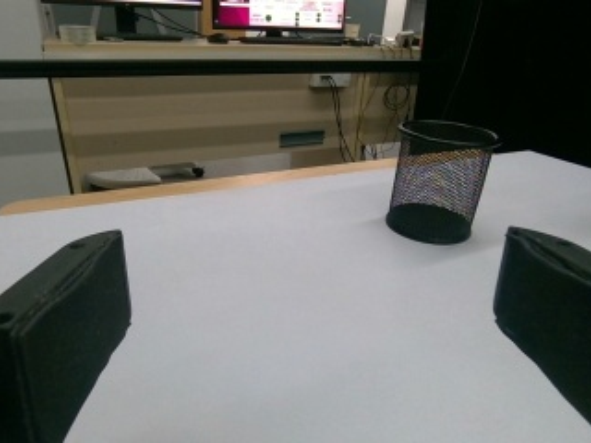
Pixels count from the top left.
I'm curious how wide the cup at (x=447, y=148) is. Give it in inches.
2.9 in wide.
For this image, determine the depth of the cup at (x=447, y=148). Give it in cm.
It's 33.5 cm away.
